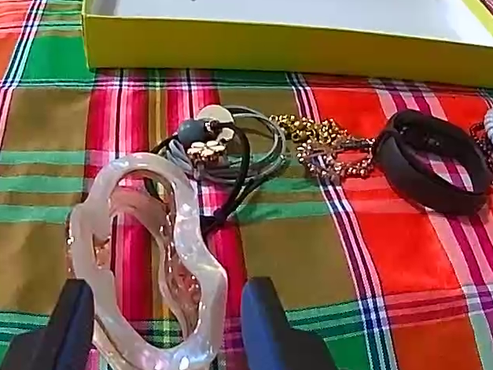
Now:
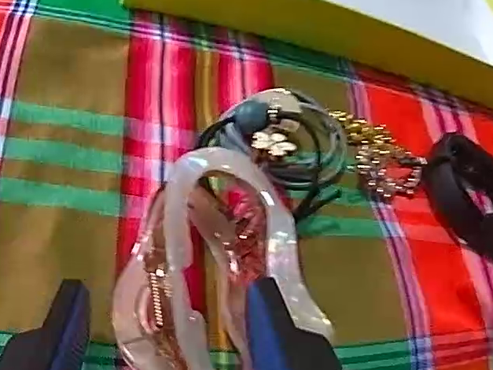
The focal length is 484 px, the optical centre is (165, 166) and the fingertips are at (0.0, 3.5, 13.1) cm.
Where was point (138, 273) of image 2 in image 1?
[91, 263]
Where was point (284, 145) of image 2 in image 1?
[214, 148]
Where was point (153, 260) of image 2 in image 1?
[99, 252]
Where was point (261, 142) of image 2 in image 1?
[195, 149]
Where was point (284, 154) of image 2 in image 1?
[215, 155]
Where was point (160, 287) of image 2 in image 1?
[104, 272]
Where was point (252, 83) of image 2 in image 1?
[199, 106]
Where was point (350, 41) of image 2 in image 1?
[305, 54]
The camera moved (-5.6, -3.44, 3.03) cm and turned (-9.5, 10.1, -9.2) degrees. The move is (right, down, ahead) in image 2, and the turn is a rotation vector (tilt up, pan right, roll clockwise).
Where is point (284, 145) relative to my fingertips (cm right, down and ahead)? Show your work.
Same point in image 1: (214, 148)
Lens distortion: small
Corrected for the turn = (214, 148) rotated by (9.5, -10.1, 9.2) degrees = (138, 68)
Parallax in x = 138 - 284 = -146 px
Pixels from centre = 138 - 165 = -27 px
Depth = (focal length · move right - pixels from centre · move ahead) / parallax = (484 · (-5.6) - (-27) · 3.03) / (-146) = (-2710.4 - (-81.81)) / (-146) = -2628.59 / (-146) = 18.0 cm
Right of the camera = (x - centre x) · depth / focal length = (284 - 165) · 18.0 / 484 = 4.4 cm
Down from the camera = (y - centre y) · depth / focal length = (145 - 166) · 18.0 / 484 = -0.8 cm
From the fingertips = (right, down, depth) - fingertips = (4.4, -0.8, 18.0) - (0.0, 3.5, 13.1) = (4.4, -4.3, 4.9) cm
Between the fingers? no
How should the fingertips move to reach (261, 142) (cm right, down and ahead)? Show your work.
Same point in image 1: (195, 149)
Lens distortion: small
Corrected for the turn = (195, 149) rotated by (9.5, -10.1, 9.2) degrees = (118, 66)
Parallax in x = 118 - 261 = -143 px
Pixels from centre = 118 - 165 = -47 px
Depth = (focal length · move right - pixels from centre · move ahead) / parallax = (484 · (-5.6) - (-47) · 3.03) / (-143) = (-2710.4 - (-142.41)) / (-143) = -2567.99 / (-143) = 18.0 cm
Right of the camera = (x - centre x) · depth / focal length = (261 - 165) · 18.0 / 484 = 3.6 cm
Down from the camera = (y - centre y) · depth / focal length = (142 - 166) · 18.0 / 484 = -0.9 cm
From the fingertips = (right, down, depth) - fingertips = (3.6, -0.9, 18.0) - (0.0, 3.5, 13.1) = (3.6, -4.4, 4.9) cm
Between the fingers? no
